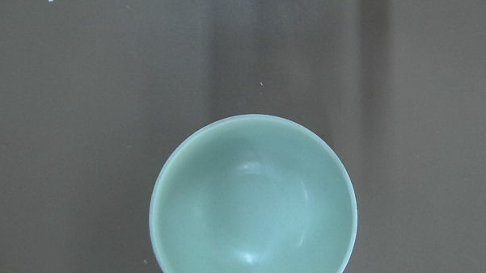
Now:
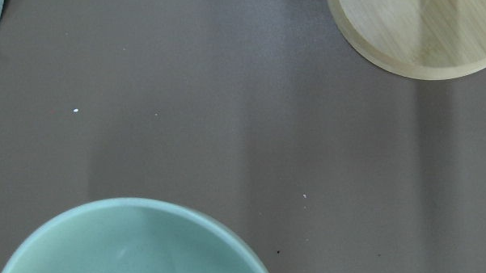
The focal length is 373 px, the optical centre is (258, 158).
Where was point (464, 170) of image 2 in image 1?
[397, 64]
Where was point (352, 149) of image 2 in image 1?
[304, 44]
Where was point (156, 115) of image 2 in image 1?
[127, 7]
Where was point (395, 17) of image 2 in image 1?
out of view
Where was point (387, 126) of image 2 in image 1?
[335, 25]
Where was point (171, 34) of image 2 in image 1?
out of view
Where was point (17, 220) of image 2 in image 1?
out of view
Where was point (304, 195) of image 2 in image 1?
[261, 83]
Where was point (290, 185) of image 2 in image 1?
[249, 74]
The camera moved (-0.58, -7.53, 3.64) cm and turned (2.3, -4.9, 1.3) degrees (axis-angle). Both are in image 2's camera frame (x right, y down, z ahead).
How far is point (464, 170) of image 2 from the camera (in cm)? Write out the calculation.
Match in image 1: (397, 64)
Lens distortion: small
Corrected for the turn = (397, 64) rotated by (-2.3, 4.9, -1.3) degrees = (431, 73)
Disparity in y = 73 - 170 = -97 px
Pixels from centre = 73 - 158 = -85 px
Depth = (focal length · move down - pixels from centre · move ahead) / disparity = (373 · (-7.53) - (-85) · 3.64) / (-97) = (-2808.69 - (-309.4)) / (-97) = -2499.29 / (-97) = 25.8 cm
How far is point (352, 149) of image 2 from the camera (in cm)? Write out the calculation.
Match in image 1: (304, 44)
Lens distortion: small
Corrected for the turn = (304, 44) rotated by (-2.3, 4.9, -1.3) degrees = (334, 57)
Disparity in y = 57 - 149 = -92 px
Pixels from centre = 57 - 158 = -101 px
Depth = (focal length · move down - pixels from centre · move ahead) / disparity = (373 · (-7.53) - (-101) · 3.64) / (-92) = (-2808.69 - (-367.64)) / (-92) = -2441.05 / (-92) = 26.5 cm
